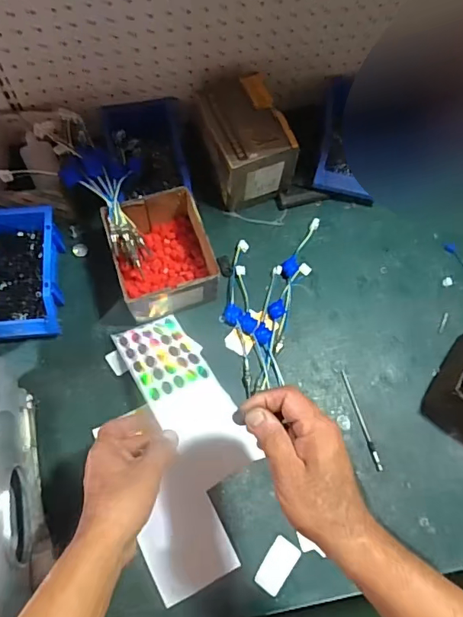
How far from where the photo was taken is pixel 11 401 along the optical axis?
0.591 meters

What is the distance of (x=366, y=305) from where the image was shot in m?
0.771

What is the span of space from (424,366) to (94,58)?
65.5cm

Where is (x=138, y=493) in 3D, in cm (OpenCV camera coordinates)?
(-8.2, 16.3, 43.0)

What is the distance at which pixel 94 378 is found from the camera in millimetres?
707

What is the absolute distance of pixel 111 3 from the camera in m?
0.605

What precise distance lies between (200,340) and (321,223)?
27.5cm

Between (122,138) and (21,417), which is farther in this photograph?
(122,138)

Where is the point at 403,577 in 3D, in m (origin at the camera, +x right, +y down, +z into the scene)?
(0.123, 0.193, 0.353)

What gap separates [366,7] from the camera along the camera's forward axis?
67.9 centimetres

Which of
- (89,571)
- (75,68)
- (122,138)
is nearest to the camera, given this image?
(89,571)

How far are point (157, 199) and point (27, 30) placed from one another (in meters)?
0.266

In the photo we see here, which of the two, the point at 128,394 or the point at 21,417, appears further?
the point at 128,394

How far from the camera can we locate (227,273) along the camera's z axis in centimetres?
75.9

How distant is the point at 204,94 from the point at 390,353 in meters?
0.483

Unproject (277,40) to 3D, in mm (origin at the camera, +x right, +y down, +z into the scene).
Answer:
(66, -389, 703)

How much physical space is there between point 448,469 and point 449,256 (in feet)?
1.080

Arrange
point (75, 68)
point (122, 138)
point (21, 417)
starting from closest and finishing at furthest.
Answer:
point (21, 417)
point (75, 68)
point (122, 138)

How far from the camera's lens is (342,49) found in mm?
749

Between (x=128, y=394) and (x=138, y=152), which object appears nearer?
(x=128, y=394)

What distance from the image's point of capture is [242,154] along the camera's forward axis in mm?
689

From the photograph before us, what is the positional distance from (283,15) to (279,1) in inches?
0.92

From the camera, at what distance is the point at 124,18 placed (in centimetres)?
62.9
